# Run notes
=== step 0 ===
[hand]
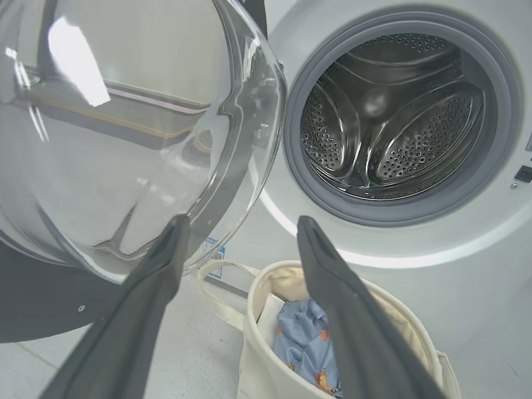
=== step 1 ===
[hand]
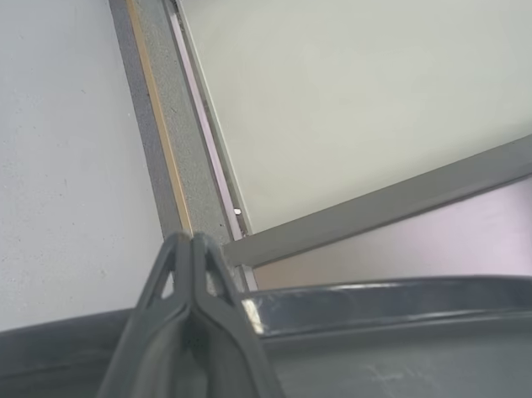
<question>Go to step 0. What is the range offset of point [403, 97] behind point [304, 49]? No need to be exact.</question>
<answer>11 in</answer>
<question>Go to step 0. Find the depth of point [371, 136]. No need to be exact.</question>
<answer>30 in</answer>
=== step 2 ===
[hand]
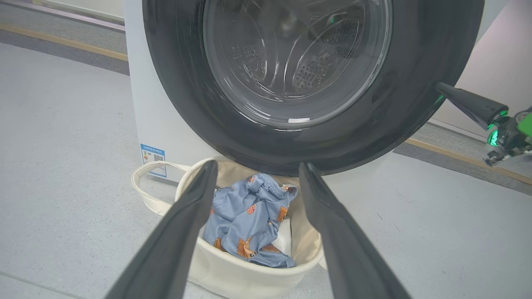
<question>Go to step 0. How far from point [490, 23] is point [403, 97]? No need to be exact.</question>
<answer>14 in</answer>
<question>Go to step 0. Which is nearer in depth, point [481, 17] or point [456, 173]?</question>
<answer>point [481, 17]</answer>
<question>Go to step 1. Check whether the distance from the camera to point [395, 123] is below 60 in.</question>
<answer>yes</answer>
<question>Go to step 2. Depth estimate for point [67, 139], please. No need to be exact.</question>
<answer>27 in</answer>
